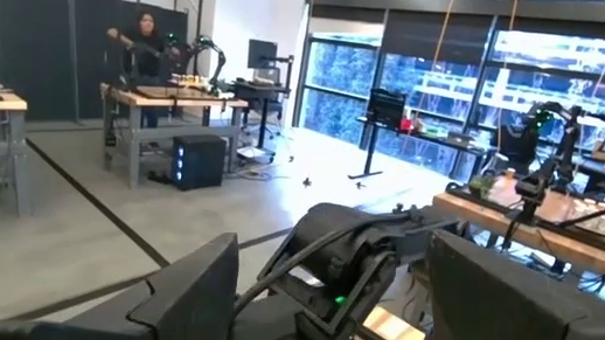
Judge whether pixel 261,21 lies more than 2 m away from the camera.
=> yes
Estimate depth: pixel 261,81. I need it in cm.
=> It's 434.9 cm away.
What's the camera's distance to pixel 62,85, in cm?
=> Close to 401.1 cm.
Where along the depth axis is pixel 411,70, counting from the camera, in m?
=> The depth is 4.919 m.
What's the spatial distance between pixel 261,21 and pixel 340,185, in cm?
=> About 234.0 cm, straight-line.
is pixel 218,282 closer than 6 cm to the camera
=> no
